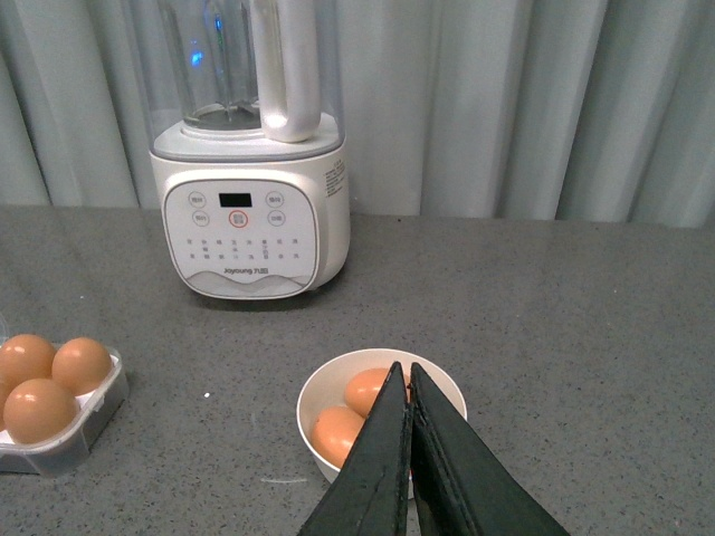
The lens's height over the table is 0.287 m.
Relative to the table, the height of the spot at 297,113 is 0.206 m.
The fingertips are 0.217 m off the table.
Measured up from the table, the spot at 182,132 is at 0.184 m.
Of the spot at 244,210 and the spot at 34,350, the spot at 34,350 is lower.
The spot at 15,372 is 0.046 m above the table.
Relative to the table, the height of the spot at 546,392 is 0.000 m.
